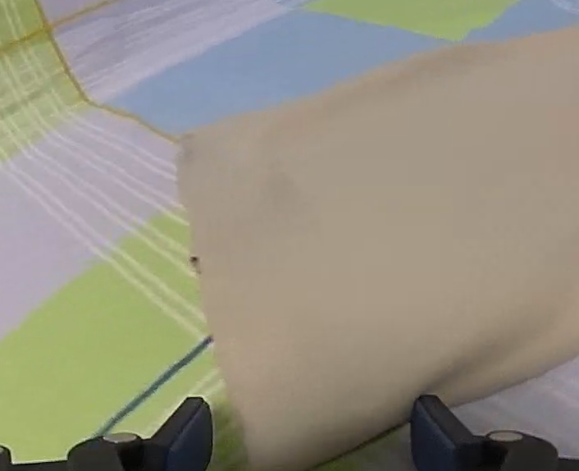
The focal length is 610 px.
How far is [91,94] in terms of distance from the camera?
1.271 feet

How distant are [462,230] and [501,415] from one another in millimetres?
73

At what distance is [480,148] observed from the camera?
0.810ft

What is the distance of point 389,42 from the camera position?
36.9cm

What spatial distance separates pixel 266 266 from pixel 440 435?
0.393 ft

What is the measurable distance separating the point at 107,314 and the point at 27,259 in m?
0.067

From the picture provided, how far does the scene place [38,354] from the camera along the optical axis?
0.216 meters

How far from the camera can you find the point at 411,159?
24.9 cm

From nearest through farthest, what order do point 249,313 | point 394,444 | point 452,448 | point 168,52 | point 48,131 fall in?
point 452,448 → point 394,444 → point 249,313 → point 48,131 → point 168,52

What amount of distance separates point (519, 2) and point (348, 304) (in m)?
0.312

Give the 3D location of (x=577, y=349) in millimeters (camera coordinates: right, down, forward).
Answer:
(90, 35, 173)

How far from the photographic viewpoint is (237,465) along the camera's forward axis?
16.7 centimetres

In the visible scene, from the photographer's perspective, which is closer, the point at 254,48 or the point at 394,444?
the point at 394,444

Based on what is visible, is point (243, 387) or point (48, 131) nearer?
point (243, 387)

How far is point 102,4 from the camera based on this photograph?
0.394 m

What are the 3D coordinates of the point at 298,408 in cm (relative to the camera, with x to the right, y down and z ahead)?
(0.2, 5.0, 17.3)

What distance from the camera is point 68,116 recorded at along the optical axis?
371mm

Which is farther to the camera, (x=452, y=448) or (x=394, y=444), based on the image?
(x=394, y=444)

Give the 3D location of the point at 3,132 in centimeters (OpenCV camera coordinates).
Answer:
(-18.3, -6.7, 35.4)

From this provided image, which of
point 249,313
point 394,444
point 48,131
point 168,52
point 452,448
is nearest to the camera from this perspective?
point 452,448

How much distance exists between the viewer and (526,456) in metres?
0.088

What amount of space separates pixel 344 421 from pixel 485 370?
0.151 ft

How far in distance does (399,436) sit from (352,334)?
0.124 feet
